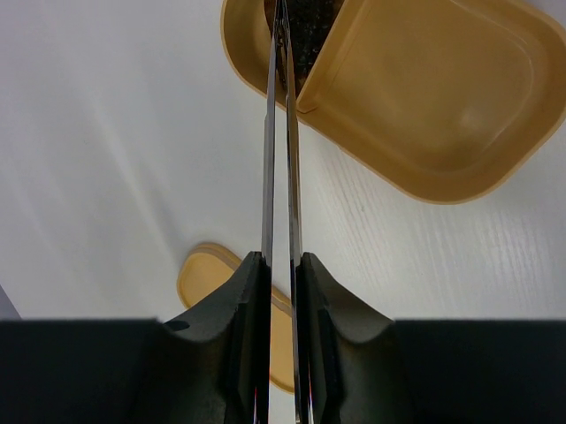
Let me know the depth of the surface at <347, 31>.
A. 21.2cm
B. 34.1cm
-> A
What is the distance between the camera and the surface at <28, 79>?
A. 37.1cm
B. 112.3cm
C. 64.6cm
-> A
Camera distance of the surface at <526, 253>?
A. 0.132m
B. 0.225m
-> B
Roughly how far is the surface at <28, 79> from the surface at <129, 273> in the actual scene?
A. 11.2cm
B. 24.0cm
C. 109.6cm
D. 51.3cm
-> B
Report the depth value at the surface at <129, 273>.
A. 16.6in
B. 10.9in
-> A
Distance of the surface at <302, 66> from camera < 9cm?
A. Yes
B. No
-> B
